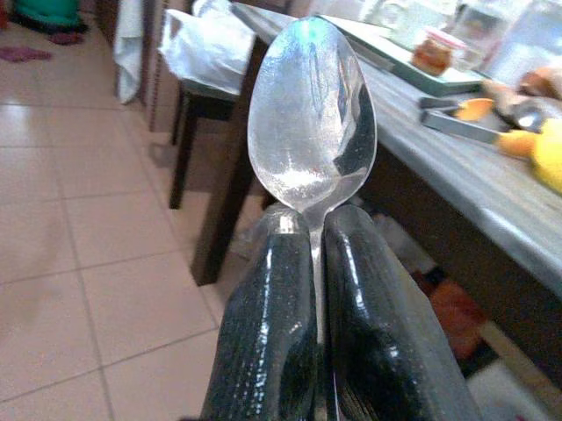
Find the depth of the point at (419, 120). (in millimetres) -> Its depth is about 423 millimetres.
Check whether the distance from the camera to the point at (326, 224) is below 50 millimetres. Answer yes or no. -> no
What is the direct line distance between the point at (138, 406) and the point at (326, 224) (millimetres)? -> The distance is about 830 millimetres.
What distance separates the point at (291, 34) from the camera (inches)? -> It's about 4.4 inches away.
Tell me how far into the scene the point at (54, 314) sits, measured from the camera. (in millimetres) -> Estimated at 808 millimetres.
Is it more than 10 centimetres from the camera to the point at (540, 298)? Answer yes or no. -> yes
